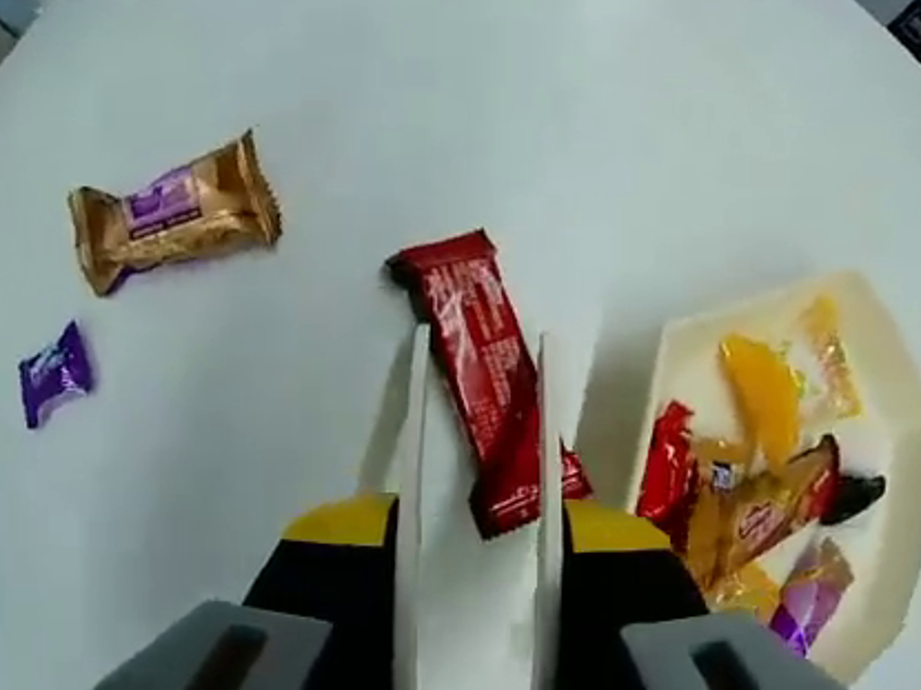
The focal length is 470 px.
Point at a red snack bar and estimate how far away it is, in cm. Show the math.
Pixel: (451, 280)
Edges: (451, 392), (533, 364)
Apparent size = √((533 - 451)² + (392 - 364)²) = 87 px
Physical size ≈ 2.6 cm
Depth = focal length · physical size / apparent size = 470 · 2.6 / 87 = 14.0 cm
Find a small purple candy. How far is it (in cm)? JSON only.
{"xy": [67, 358], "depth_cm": 12.1}
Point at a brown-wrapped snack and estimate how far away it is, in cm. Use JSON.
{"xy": [209, 207], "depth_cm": 13.3}
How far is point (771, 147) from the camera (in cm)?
20.2
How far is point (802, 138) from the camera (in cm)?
21.1
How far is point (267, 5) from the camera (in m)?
0.181
